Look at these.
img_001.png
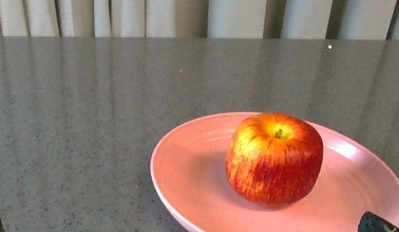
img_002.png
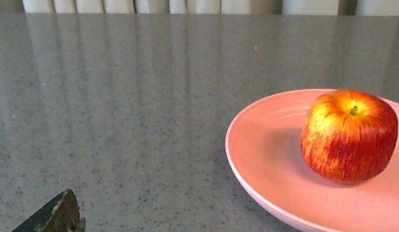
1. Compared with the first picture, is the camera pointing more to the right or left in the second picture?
Left.
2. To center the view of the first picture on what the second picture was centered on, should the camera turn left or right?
Left.
